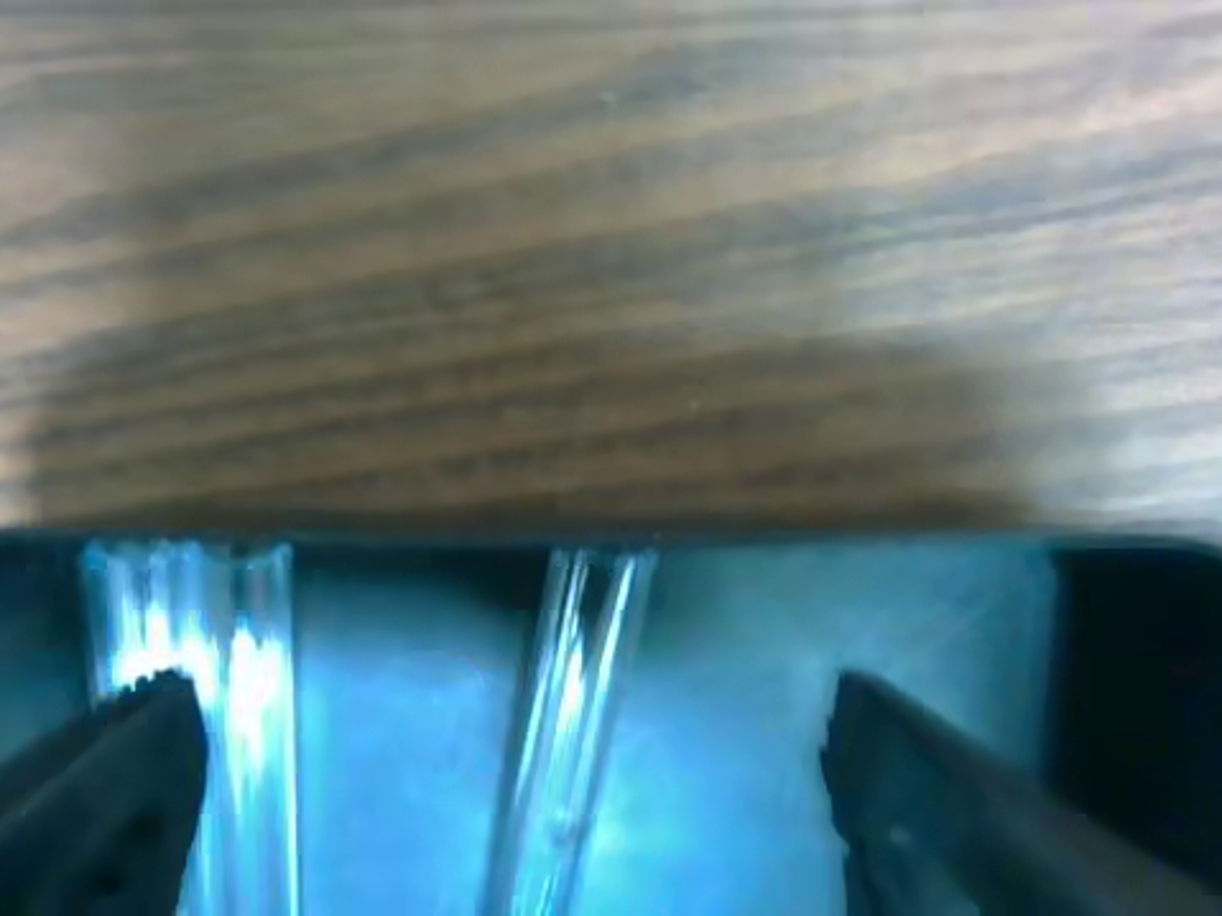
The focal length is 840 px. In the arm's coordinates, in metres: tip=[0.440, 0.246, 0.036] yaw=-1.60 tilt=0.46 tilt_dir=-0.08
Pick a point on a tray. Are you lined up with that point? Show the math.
Tray: pixel (1154, 687)
Where the gripper would land: (533, 590)
Offset right in the image ≈ 0.095 m
Offset up in the image ≈ -0.010 m
Image right, in the arm's axes = (cos(yaw), sin(yaw)) = (cos(-1.60), sin(-1.60)) = (-0.029, -1.000)
Image up, in the arm's axes = (-sin(yaw), cos(yaw)) = (1.000, -0.029)
Move = offset right · image right + offset up · image up = 0.095 · (-0.029, -1.000) + (-0.010) · (1.000, -0.029) = (-0.013, -0.095) m
New position = tip + move = (0.440, 0.246) + (-0.013, -0.095) = (0.427, 0.151) m
Distance to move = √((-0.013)² + (-0.095)²) = 0.096 m
Lined up (within 0.02 m)? 0.096 ≥ 0.02, so no
